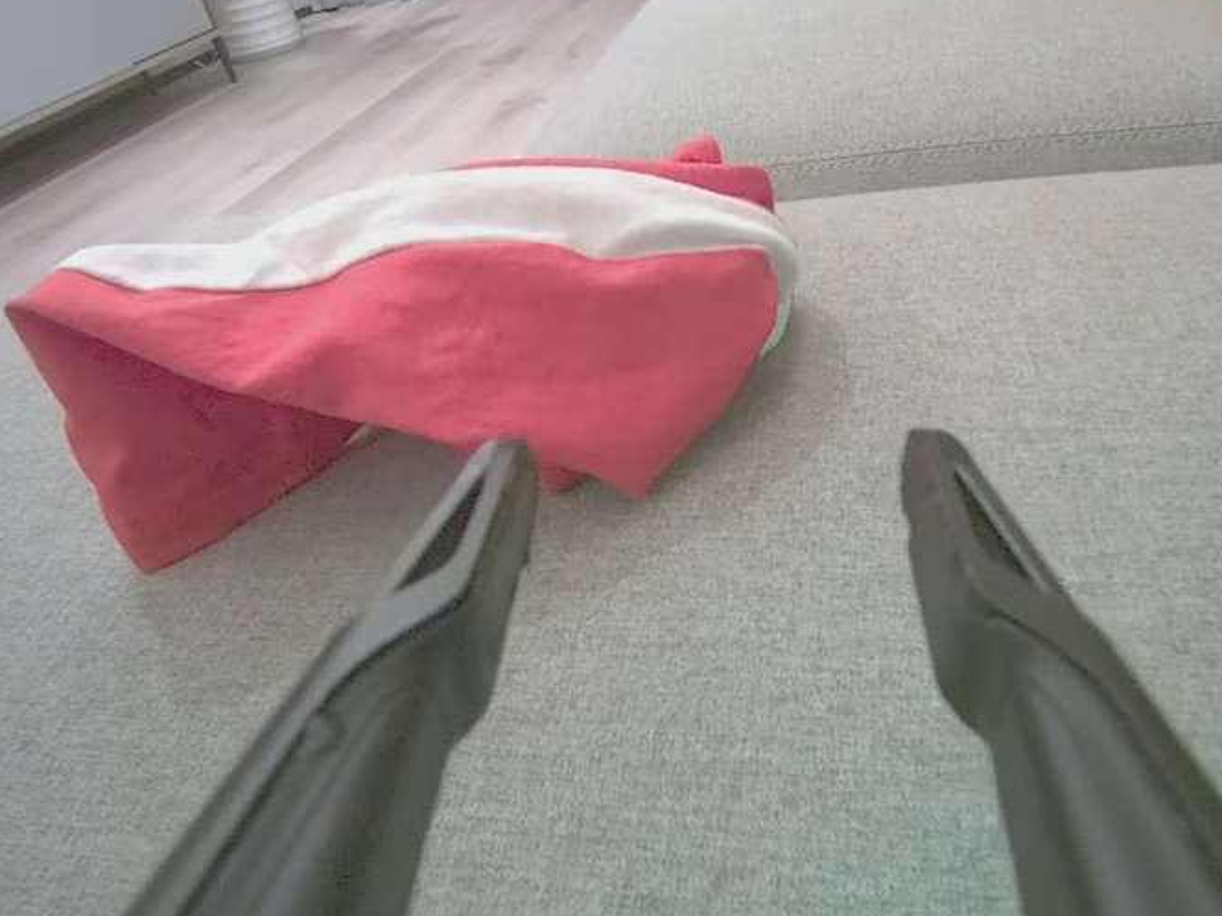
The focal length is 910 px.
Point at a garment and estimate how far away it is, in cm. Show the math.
Position in the image: (535, 301)
Opposite edges: (64, 405), (789, 293)
Apparent size = √((789 − 64)² + (405 − 293)²) = 734 px
True size ≈ 18.2 cm
Distance from the camera = focal length × true size ÷ apparent size = 910 × 18.2 ÷ 734 = 22.6 cm
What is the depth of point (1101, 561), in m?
0.195
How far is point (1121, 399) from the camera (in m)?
0.238
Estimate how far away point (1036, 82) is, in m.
0.553
